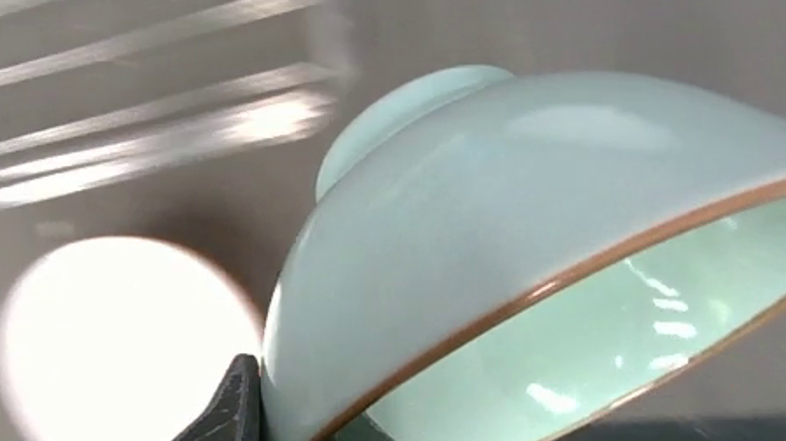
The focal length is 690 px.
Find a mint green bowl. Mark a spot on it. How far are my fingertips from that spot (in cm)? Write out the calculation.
Where the fingertips would meet: pixel (292, 370), depth ≈ 14.9 cm
Mint green bowl: pixel (522, 252), depth ≈ 8.4 cm
Ahead = object depth - fingertip depth = 8.4 - 14.9 = -6.5 cm
Right of the fingertips ≈ 3.0 cm
Down from the fingertips ≈ -2.3 cm
Distance = sqrt(ahead^2 + right^2 + down^2) = sqrt((-6.5)^2 + 3.0^2 + (-2.3)^2) = 7.5 cm
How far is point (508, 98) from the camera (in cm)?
10.4
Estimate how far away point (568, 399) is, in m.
0.17
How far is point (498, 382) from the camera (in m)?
0.17
